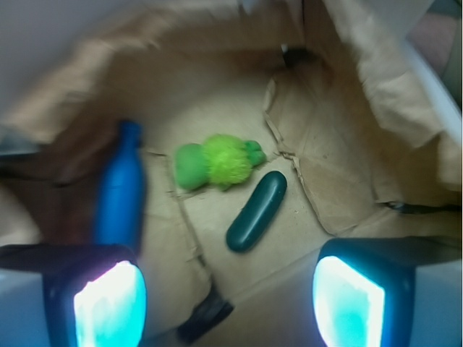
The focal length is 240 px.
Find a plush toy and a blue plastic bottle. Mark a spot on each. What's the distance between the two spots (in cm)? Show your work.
Plush toy: at (222, 162), depth: about 18.3 cm
Blue plastic bottle: at (121, 199), depth: about 18.5 cm
Gap across the image: about 8.4 cm
Depth gap = 18.5 - 18.3 = 0.2 cm
Straight-line distance = sqrt(gap across the image^2 + depth gap^2) = sqrt(8.4^2 + 0.2^2) = 8.4 cm
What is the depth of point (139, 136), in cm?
21.4
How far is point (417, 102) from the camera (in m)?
0.107
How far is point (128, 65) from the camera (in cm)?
17.0
